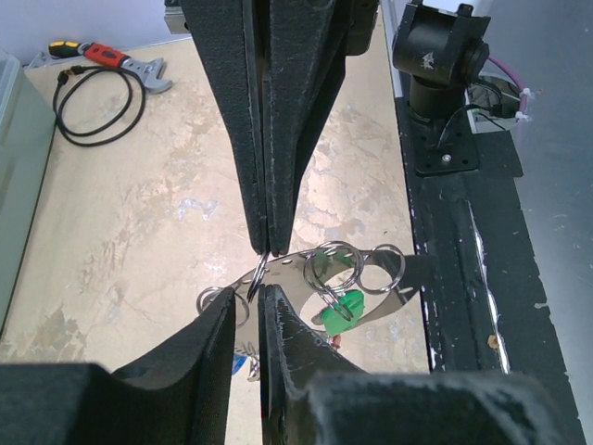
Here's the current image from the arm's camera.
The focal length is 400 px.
Range to the spot at x=563, y=191, in inches?
17.2 inches
Can you tell if the spot at x=382, y=87 is closer to the camera than the spot at x=479, y=335? Write 1 for yes and 0 for no.
0
Let me know the depth of the spot at x=506, y=120. Use inches.
19.3 inches
the camera and the spot at x=392, y=116 less than 31 inches apart? Write 1 for yes and 0 for no.
1
Distance from the spot at x=506, y=120 to the spot at x=209, y=265, in inches?
15.6 inches
what depth is the spot at x=132, y=298 at
Use inches.
18.6 inches
what depth is the spot at x=209, y=265 at
Use inches.
18.7 inches
